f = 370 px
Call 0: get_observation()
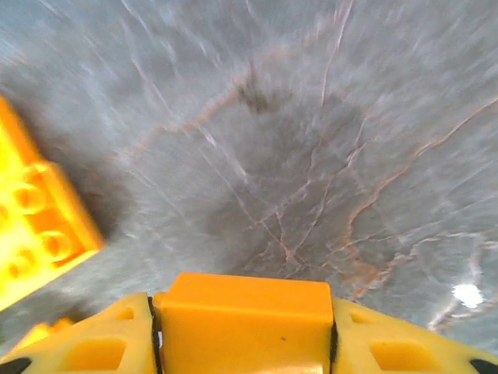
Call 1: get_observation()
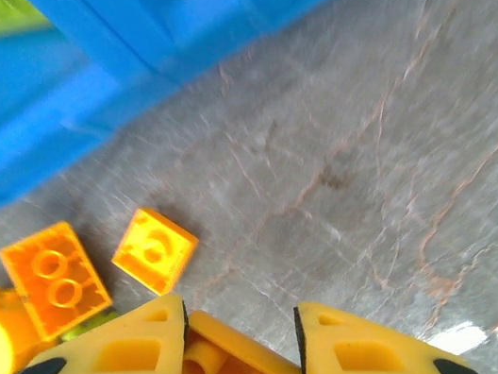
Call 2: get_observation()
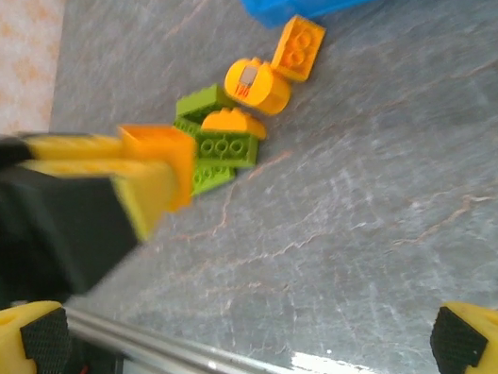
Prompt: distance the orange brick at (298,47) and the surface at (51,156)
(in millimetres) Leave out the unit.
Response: 236

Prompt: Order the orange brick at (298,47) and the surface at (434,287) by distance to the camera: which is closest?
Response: surface at (434,287)

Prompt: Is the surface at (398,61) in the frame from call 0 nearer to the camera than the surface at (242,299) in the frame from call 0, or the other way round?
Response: surface at (242,299) in the frame from call 0

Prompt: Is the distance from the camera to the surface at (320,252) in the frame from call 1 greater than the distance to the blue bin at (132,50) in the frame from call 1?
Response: yes

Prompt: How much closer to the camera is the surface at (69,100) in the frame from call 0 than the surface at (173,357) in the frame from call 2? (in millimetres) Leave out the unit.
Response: 289

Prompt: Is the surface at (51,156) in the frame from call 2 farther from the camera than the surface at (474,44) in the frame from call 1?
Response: yes

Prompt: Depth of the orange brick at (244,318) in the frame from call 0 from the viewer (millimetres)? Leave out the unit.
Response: 76

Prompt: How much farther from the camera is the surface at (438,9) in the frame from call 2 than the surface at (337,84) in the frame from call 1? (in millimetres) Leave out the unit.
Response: 114

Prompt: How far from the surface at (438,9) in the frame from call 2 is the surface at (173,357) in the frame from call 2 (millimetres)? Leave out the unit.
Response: 422

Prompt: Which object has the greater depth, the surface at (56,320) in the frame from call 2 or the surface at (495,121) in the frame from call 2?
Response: surface at (495,121) in the frame from call 2

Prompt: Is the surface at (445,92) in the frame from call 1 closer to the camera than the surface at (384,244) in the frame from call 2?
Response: yes

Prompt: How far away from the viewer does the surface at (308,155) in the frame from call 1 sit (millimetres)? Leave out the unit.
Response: 170

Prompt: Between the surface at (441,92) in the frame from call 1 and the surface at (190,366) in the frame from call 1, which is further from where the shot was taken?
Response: surface at (441,92) in the frame from call 1

